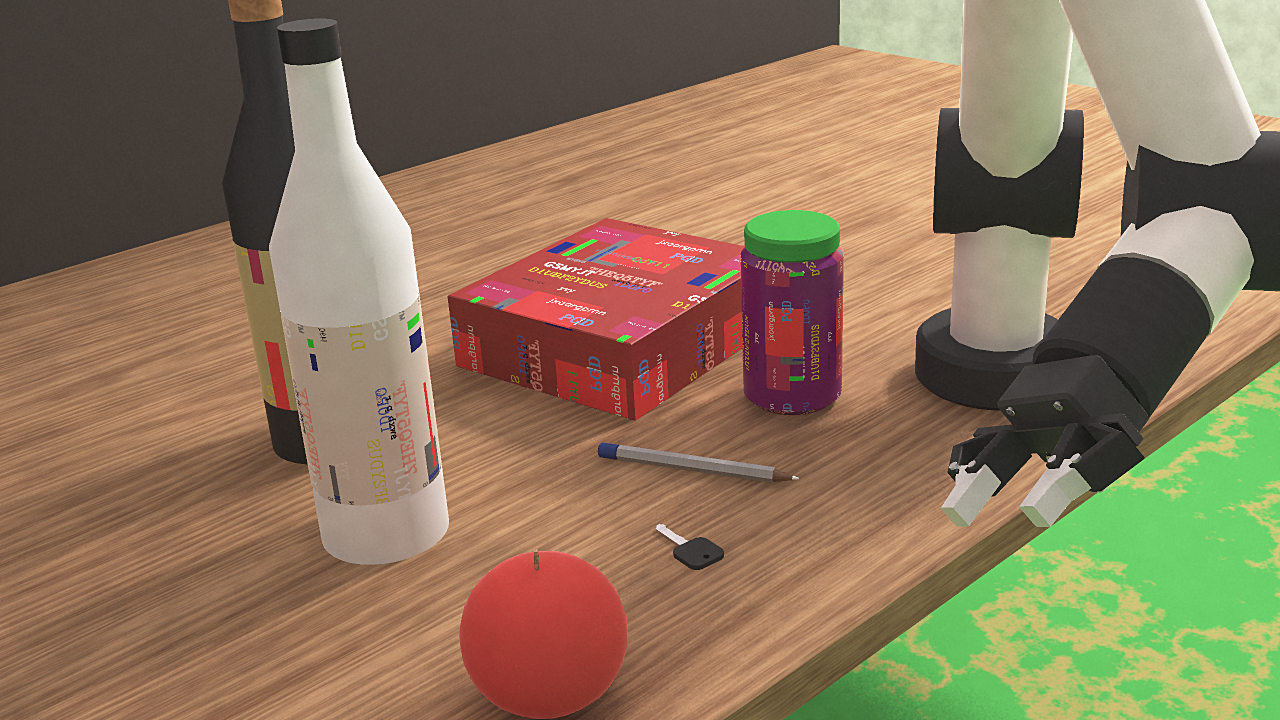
Along the camera's viewing axis, the jar @ (792, 311) is 35 in out.
From the viewpoint of this photo, the pencil @ (693, 463) is 34 in away.
The distance from the camera to the key @ (692, 549) is 31 in.
Of the point at (529, 622) and the box @ (605, 316), the camera is farther from the box @ (605, 316).
The direct distance between the pencil @ (693, 463) and the box @ (605, 316) works out to 6 in.
